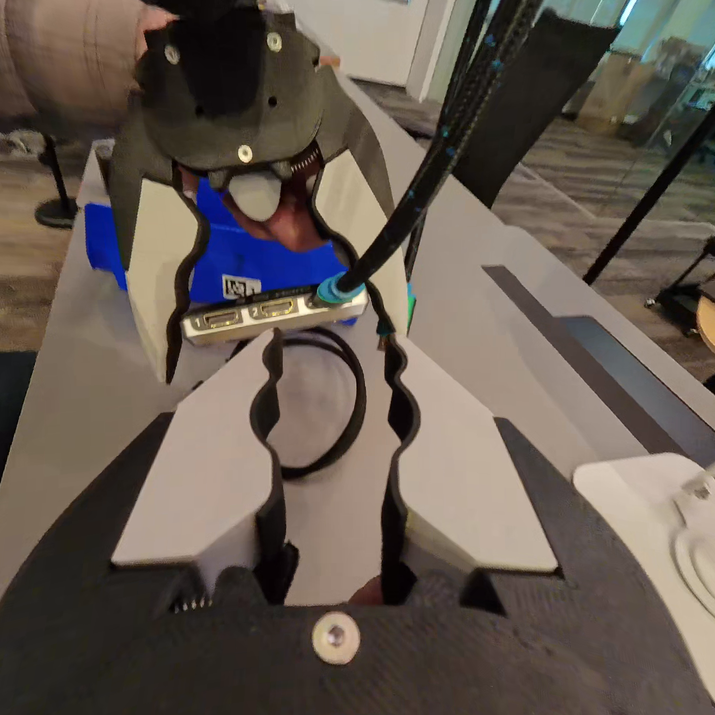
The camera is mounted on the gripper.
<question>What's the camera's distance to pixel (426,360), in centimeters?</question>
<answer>11.7</answer>
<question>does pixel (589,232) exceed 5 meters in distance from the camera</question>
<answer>no</answer>
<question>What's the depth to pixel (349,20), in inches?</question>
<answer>168.1</answer>
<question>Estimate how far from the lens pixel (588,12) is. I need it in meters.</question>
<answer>4.933</answer>
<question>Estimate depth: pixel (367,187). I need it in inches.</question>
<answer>7.1</answer>
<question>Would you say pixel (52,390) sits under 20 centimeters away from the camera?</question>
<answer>no</answer>
